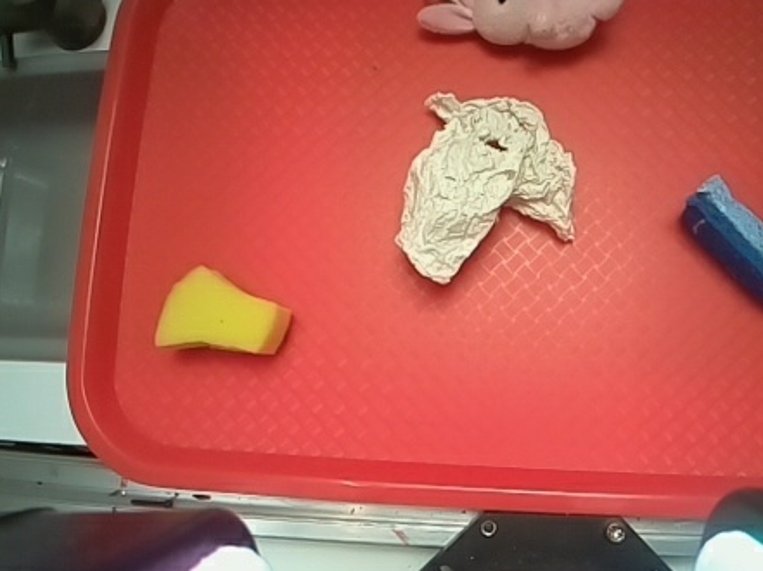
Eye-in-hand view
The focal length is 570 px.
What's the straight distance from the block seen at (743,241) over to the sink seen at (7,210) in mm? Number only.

417

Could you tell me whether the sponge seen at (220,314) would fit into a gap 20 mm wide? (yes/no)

No

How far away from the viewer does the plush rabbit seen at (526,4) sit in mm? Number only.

297

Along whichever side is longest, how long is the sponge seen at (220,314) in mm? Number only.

66

